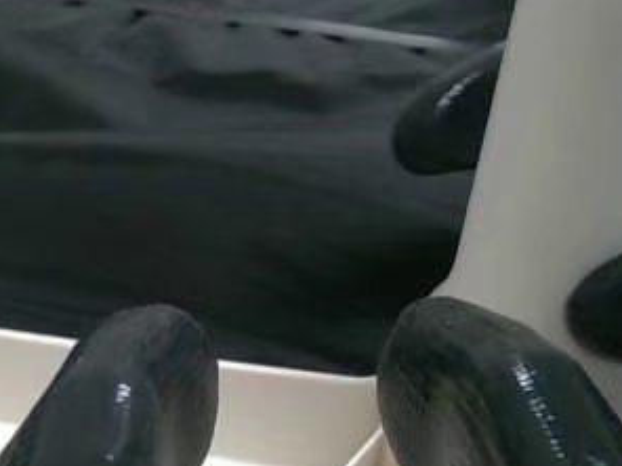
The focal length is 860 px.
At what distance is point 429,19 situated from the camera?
45.3 centimetres

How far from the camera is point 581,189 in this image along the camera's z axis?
0.160 meters

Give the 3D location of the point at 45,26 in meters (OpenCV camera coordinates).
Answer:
(-0.130, -0.101, 0.413)

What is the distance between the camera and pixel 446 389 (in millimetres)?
79

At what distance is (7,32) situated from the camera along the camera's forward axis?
0.396 meters

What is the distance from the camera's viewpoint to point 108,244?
0.873 ft

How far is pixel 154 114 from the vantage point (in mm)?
358

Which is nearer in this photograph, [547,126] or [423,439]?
[423,439]

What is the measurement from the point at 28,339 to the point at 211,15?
0.271 m

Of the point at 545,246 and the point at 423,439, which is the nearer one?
the point at 423,439

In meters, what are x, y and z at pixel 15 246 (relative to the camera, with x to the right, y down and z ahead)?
(-0.093, 0.004, 0.262)

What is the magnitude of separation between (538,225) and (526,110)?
0.022 metres

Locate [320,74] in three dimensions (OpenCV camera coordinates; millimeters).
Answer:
(3, -72, 395)

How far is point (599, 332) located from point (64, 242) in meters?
0.168

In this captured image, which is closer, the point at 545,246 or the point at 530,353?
the point at 530,353

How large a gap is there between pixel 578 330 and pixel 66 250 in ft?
0.530

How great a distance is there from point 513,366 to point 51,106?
1.036 feet

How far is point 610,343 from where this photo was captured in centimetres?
15.8

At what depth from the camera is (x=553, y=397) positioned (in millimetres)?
69

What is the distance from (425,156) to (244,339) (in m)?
0.071

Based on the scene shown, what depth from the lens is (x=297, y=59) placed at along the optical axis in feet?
1.331
